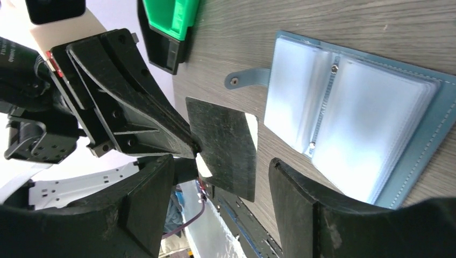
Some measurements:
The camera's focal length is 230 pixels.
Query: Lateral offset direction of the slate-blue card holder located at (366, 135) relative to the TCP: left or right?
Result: right
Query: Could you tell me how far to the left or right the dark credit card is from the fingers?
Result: 4 mm right
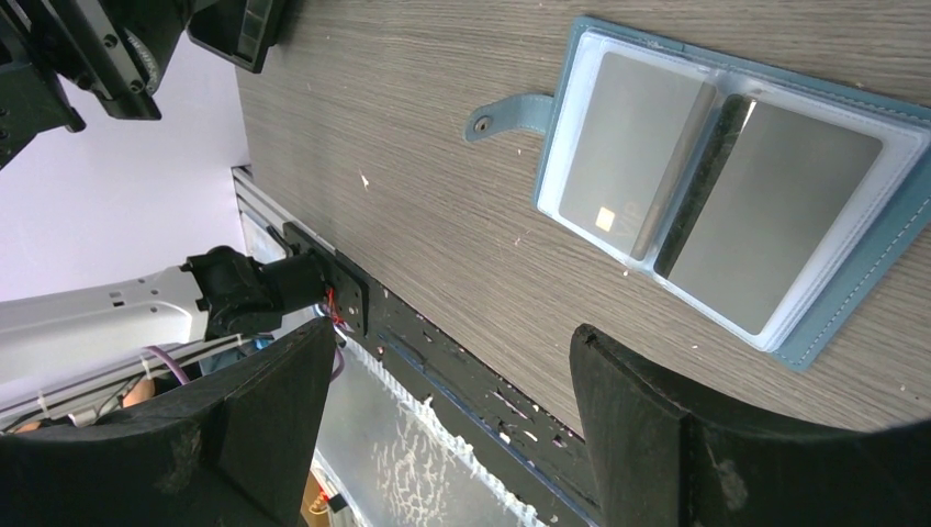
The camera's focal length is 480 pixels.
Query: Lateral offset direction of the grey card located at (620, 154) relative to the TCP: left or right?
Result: right
